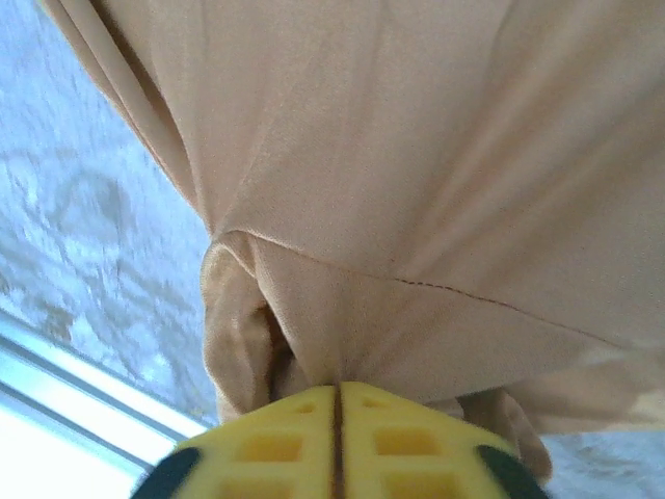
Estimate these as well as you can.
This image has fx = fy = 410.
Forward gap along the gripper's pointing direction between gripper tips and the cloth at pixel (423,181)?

Approximately 4.5 centimeters.

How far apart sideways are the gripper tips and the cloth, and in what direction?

2.5 centimeters right.

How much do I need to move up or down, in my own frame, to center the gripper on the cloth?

4.0 centimeters up.

